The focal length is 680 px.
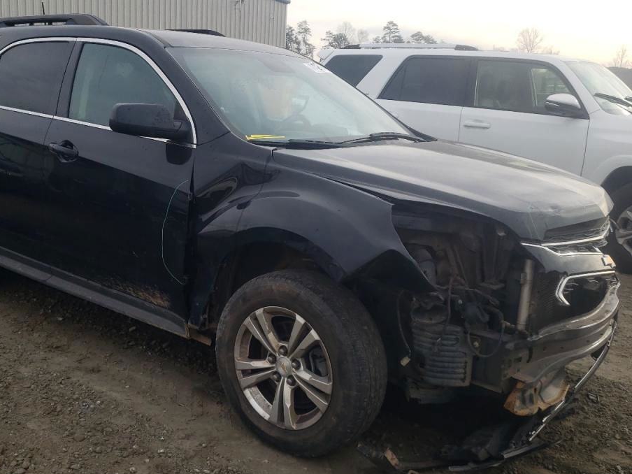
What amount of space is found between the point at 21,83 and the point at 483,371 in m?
3.30

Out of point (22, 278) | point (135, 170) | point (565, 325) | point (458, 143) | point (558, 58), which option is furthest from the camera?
point (558, 58)

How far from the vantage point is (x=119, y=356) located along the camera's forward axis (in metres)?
4.02

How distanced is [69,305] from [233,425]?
79.2 inches

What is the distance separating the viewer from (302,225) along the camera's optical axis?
9.59ft

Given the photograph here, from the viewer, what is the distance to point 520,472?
125 inches

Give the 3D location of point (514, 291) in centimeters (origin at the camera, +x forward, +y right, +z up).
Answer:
(279, 79, -22)

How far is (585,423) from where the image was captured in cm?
364

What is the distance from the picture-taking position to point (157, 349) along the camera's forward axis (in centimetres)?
415

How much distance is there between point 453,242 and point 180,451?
1.54 m

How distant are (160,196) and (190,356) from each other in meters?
1.16

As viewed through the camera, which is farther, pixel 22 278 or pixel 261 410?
pixel 22 278

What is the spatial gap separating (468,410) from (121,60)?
268 cm

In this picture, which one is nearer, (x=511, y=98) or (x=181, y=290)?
(x=181, y=290)

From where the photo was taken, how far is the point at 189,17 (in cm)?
2440

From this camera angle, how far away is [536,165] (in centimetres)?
374

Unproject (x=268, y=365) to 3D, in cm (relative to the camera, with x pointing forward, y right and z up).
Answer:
(309, -22, -59)

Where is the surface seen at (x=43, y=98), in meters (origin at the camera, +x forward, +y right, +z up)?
(4.08, -1.66, 0.85)

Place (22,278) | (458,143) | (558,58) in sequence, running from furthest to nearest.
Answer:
(558,58)
(22,278)
(458,143)

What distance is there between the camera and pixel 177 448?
3.11 m

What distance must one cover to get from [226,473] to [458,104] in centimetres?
547

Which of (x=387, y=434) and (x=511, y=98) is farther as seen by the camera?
(x=511, y=98)

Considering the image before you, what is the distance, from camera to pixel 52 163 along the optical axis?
3.86 m
